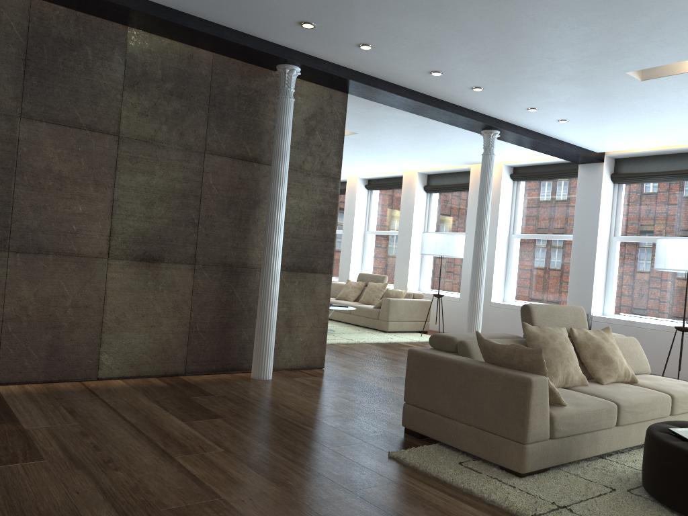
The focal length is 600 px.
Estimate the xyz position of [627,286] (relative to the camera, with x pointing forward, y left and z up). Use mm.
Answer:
(8548, -4072, -410)

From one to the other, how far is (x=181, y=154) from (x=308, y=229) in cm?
148

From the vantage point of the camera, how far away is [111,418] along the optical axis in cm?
386

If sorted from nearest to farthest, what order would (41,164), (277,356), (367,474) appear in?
(367,474), (41,164), (277,356)

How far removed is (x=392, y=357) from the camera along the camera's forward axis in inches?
292

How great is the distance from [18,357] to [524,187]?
8102 millimetres

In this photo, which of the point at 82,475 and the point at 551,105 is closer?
the point at 82,475

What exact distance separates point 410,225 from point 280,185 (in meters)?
6.49

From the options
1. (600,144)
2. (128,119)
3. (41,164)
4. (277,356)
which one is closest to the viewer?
(41,164)

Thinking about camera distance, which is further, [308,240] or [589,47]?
[308,240]

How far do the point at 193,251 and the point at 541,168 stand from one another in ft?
21.5

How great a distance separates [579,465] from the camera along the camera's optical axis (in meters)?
3.67

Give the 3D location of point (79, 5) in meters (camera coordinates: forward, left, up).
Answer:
(4.49, 1.99, 1.90)

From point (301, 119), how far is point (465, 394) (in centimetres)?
337

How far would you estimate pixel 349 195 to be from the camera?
13.3 metres

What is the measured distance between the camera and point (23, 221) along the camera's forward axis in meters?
4.48

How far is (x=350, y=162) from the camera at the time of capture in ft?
36.6

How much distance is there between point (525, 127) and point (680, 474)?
5212 mm

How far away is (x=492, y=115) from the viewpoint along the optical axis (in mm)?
6998

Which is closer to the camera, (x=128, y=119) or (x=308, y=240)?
(x=128, y=119)

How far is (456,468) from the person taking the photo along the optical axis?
134 inches

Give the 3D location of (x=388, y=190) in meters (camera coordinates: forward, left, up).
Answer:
(12.85, -0.95, 1.46)

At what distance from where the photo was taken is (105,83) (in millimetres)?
4789
